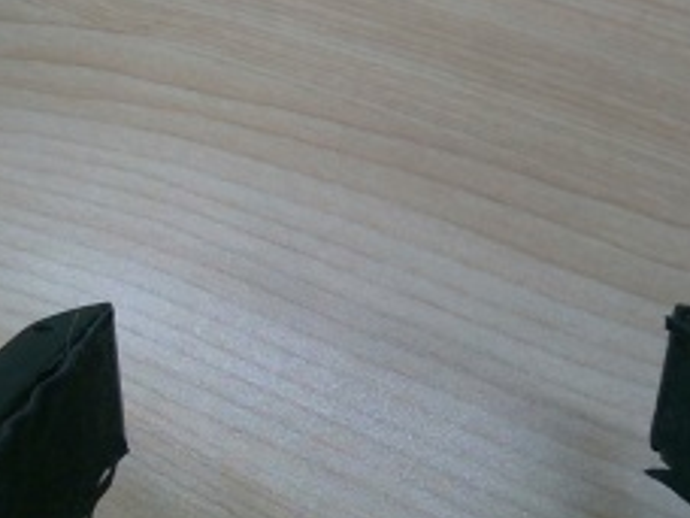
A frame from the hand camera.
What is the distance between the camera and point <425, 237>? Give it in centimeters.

14.9 centimeters

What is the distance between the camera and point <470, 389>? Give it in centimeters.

13.2 centimeters

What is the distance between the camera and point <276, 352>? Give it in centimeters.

14.0 centimeters

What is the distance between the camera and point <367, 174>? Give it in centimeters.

15.8 centimeters

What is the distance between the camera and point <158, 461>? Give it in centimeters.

13.2 centimeters

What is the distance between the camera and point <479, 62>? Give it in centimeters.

16.9 centimeters

